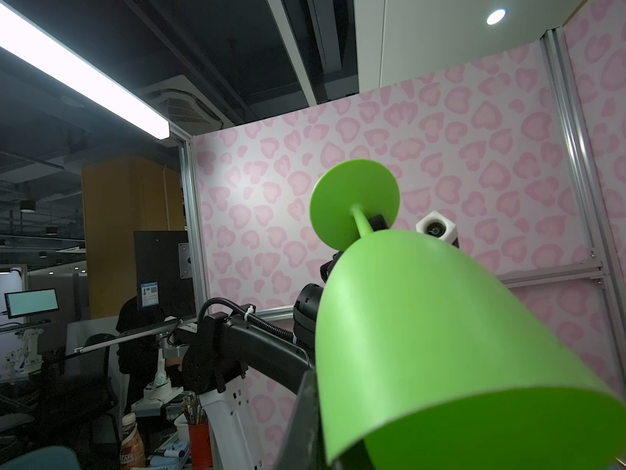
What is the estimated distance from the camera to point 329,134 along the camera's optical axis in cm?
77.4

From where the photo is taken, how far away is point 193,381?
42.8 centimetres

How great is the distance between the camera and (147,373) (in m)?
1.233

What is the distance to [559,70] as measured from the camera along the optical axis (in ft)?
2.055

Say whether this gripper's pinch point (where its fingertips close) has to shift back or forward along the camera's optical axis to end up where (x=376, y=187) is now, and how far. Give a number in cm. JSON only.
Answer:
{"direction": "forward", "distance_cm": 10.7}

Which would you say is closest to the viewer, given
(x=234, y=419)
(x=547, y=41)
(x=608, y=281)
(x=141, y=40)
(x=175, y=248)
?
(x=234, y=419)

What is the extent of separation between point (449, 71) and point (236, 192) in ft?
2.260

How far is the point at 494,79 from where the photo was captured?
0.685m

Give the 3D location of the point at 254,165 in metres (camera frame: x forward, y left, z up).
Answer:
(0.812, 0.178, 0.200)

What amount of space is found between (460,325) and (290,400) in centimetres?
79.7

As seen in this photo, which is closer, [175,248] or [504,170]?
[504,170]

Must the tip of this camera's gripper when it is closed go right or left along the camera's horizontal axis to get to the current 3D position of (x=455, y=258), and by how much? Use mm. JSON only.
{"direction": "right", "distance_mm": 47}

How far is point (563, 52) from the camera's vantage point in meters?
0.623

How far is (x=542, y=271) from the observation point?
1.979 ft

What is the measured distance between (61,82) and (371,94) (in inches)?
27.03

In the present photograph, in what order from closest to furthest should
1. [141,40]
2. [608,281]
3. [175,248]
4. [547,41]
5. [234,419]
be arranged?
[234,419] < [608,281] < [547,41] < [175,248] < [141,40]

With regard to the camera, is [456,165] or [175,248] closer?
[456,165]

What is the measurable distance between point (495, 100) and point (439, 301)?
83.8 cm

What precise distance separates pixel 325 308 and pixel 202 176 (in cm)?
85.2

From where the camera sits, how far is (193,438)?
758mm

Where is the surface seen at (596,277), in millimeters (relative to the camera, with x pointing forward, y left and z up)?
(584, -657, -92)

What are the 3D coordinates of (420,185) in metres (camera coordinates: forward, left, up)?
(0.710, -0.296, 0.125)

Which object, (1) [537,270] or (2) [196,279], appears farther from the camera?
(2) [196,279]

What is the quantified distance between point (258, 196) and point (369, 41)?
1.935 m

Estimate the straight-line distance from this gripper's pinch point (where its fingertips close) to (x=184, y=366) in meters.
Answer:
0.432

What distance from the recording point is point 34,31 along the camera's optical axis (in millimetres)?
433

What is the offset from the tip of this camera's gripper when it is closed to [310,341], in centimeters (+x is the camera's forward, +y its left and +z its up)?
(25.7, 0.5, -8.2)
